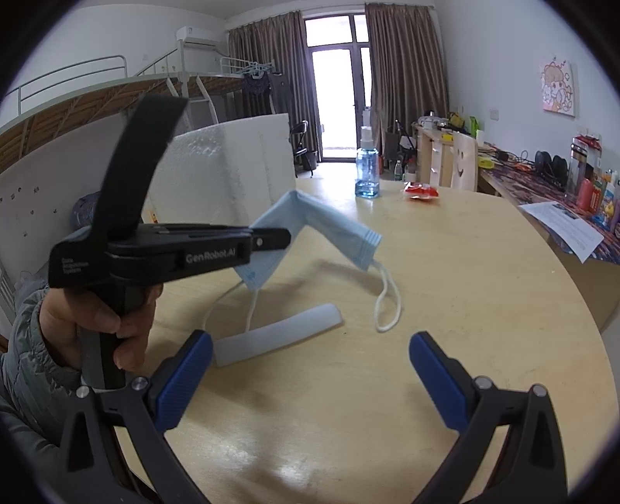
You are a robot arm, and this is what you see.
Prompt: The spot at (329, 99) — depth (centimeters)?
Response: 306.4 centimetres

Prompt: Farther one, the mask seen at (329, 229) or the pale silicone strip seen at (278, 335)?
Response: The mask

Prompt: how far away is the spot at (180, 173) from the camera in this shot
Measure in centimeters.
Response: 24.1 centimetres

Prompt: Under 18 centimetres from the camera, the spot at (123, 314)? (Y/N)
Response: Y

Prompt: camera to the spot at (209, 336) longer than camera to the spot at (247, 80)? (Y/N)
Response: N

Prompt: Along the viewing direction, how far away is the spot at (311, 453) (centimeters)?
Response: 11.2 centimetres

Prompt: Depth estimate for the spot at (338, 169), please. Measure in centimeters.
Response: 327.8 centimetres

